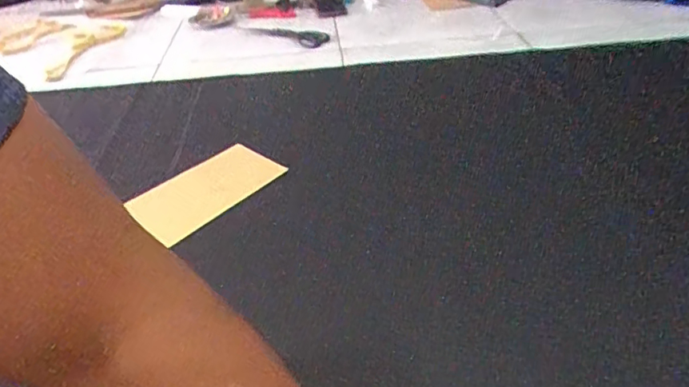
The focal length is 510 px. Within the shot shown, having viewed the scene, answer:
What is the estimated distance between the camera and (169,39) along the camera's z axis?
1.279 metres

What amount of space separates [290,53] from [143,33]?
440mm

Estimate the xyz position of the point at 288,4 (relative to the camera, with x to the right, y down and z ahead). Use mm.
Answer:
(-138, -469, 1266)

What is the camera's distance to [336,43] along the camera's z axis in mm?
1081

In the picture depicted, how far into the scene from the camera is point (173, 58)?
1254mm

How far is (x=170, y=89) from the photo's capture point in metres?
1.032

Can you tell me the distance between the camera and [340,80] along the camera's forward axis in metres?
0.943

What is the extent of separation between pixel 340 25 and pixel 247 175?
574 mm

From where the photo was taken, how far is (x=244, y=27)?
122.8cm

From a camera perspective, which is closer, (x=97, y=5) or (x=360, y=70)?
(x=360, y=70)

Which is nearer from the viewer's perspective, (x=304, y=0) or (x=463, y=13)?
(x=463, y=13)

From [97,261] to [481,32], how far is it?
0.956 m

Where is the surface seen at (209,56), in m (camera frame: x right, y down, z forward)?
(-0.329, -0.335, 1.246)

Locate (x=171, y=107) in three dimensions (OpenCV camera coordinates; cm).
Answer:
(-35.1, -17.4, 103.6)

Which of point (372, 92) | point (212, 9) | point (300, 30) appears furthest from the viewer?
point (212, 9)

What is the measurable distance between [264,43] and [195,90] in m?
0.255

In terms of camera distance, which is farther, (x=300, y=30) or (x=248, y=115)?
(x=300, y=30)

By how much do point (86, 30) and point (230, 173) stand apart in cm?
71.3

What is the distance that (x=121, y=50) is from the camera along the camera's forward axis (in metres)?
1.331

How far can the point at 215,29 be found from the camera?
126.5cm

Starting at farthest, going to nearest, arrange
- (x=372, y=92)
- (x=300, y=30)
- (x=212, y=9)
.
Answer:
1. (x=212, y=9)
2. (x=300, y=30)
3. (x=372, y=92)

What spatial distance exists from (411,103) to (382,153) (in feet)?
0.349

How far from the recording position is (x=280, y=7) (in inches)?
51.06
